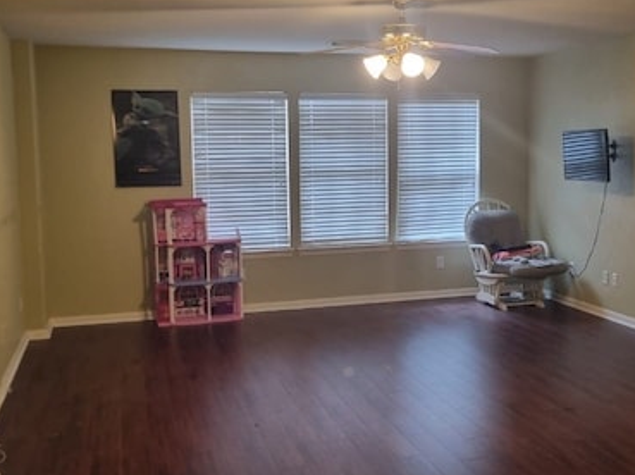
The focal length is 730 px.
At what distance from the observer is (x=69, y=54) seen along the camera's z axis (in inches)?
245

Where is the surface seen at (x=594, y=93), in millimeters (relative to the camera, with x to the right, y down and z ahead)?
(2422, -1255, 6144)

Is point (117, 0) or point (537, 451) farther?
point (117, 0)

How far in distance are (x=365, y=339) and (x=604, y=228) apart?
7.56 ft

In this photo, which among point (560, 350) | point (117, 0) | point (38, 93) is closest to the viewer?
point (117, 0)

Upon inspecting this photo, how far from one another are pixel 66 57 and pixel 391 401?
4019mm

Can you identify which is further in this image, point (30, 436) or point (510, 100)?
point (510, 100)

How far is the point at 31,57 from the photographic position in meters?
5.96

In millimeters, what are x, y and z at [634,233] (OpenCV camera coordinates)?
(2584, -33, 5740)

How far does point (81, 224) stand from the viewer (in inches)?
253

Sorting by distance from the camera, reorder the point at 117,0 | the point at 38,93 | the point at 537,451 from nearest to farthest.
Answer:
the point at 537,451 < the point at 117,0 < the point at 38,93

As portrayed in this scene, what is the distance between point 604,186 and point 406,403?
3.01 meters

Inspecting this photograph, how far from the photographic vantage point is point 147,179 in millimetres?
6484

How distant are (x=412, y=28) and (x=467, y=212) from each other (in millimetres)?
3217

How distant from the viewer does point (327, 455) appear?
141 inches

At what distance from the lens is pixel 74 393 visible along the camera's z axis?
4.67 metres

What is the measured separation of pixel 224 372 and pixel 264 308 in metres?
1.84

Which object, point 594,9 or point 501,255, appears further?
point 501,255

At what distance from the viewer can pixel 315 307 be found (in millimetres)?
6908

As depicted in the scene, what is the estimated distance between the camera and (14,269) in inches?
218

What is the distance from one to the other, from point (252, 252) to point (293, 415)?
2813 mm

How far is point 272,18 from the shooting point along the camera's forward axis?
4777 mm

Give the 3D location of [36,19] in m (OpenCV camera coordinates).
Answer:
(-1.84, -1.44, 4.94)
